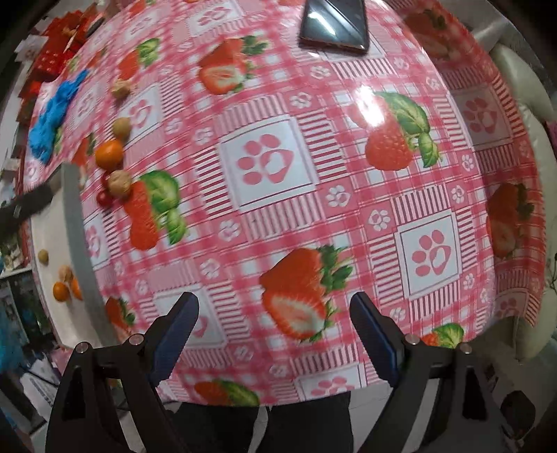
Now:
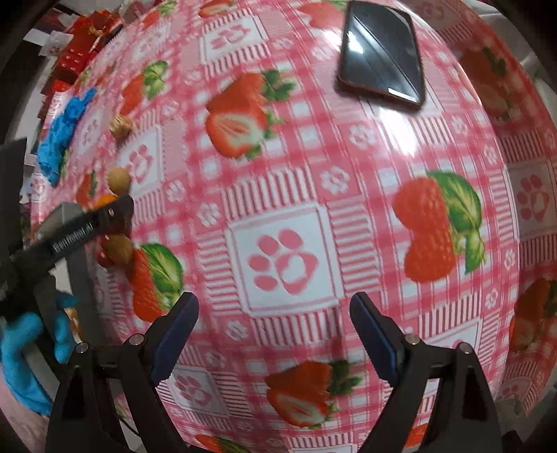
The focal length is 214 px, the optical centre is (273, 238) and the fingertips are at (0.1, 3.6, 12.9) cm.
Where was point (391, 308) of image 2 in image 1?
[362, 191]
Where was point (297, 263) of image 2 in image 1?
[277, 157]
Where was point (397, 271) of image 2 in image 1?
[360, 160]
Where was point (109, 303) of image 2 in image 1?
[105, 247]
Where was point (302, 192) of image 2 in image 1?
[276, 109]
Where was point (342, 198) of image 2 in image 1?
[307, 111]
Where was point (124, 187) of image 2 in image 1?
[126, 133]
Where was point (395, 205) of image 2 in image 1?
[351, 114]
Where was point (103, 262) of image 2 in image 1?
[102, 202]
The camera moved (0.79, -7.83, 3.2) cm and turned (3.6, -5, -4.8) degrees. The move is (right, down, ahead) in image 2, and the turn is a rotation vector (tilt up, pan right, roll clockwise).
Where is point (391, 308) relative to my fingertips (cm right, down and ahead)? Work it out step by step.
Match in image 1: (362, 191)
Lens distortion: too large to triangulate
Depth by eye: about 14.3 cm
Right of the camera: about 9.2 cm
Down from the camera: about 5.5 cm
Offset = (right, down, depth) - fingertips = (9.2, 5.5, 14.3) - (0.1, 3.6, 12.9) = (9.1, 1.9, 1.4) cm
Between the fingers? no
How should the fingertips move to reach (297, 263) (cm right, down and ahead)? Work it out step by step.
Match in image 1: (277, 157)
Lens distortion: small
Corrected for the turn = (277, 157) rotated by (-3.6, 5, 4.8) degrees = (302, 173)
Parallax in y = 173 - 263 = -90 px
Pixels from centre = 173 - 238 = -65 px
Depth = (focal length * move down - pixels from centre * move ahead) / parallax = (214 * (-7.83) - (-65) * 3.2) / (-90) = (-1675.62 - (-208)) / (-90) = -1467.62 / (-90) = 16.3 cm
Right of the camera = (x - centre x) * depth / focal length = (297 - 273) * 16.3 / 214 = 1.8 cm
Down from the camera = (y - centre y) * depth / focal length = (263 - 238) * 16.3 / 214 = 1.9 cm
Offset = (right, down, depth) - fingertips = (1.8, 1.9, 16.3) - (0.1, 3.6, 12.9) = (1.7, -1.7, 3.4) cm
Between the fingers? no
